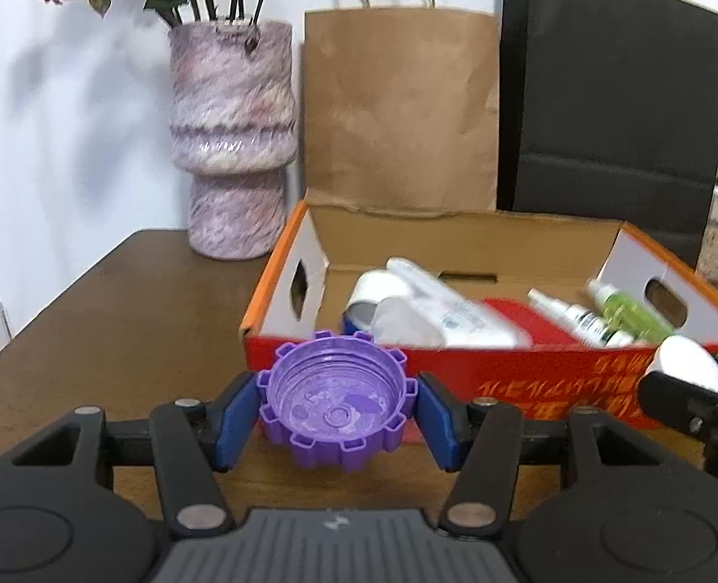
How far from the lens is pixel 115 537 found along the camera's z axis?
5.0 centimetres

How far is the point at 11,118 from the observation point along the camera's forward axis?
1.671 feet

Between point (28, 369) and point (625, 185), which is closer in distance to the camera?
point (28, 369)

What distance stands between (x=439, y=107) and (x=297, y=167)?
0.186m

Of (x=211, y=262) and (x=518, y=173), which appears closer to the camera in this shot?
(x=518, y=173)

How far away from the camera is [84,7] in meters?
0.444

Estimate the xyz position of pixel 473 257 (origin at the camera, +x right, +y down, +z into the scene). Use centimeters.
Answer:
(11.3, -3.3, 44.6)

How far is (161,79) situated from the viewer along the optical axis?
0.494 m

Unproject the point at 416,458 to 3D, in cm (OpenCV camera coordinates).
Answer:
(3.3, 9.3, 24.4)

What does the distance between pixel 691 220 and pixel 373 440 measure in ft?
1.619

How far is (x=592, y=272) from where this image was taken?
0.448 metres

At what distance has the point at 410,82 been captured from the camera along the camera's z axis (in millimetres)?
432

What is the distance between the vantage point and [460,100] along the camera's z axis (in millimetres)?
432

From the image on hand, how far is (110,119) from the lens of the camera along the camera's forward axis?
516 millimetres

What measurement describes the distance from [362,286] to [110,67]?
0.463 m

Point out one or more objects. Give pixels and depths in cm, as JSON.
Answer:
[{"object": "red box", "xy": [526, 376], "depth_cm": 22.6}, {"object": "purple cap", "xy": [333, 398], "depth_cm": 15.2}]

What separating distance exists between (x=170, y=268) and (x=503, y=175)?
36.4 centimetres

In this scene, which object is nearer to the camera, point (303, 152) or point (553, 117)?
point (553, 117)
